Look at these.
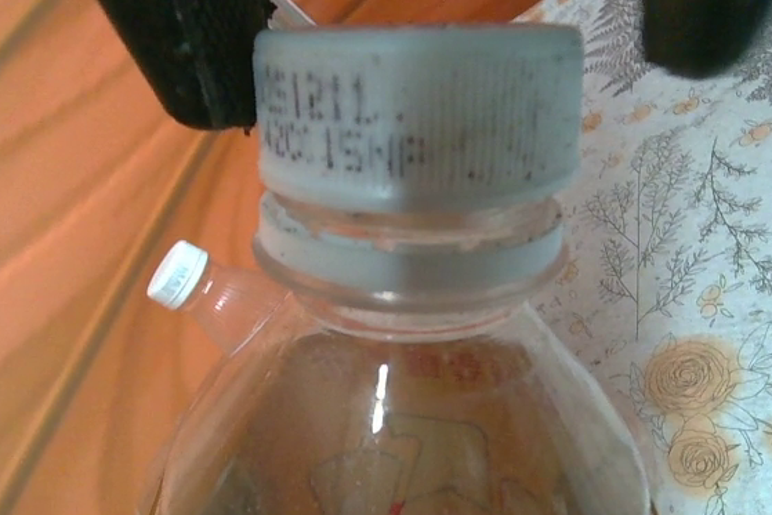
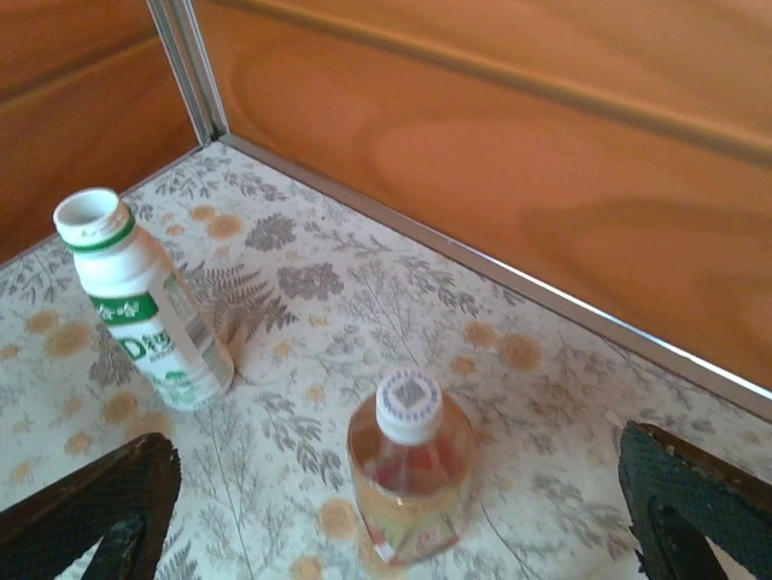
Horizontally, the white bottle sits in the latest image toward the left.
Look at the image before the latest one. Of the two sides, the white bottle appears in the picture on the left.
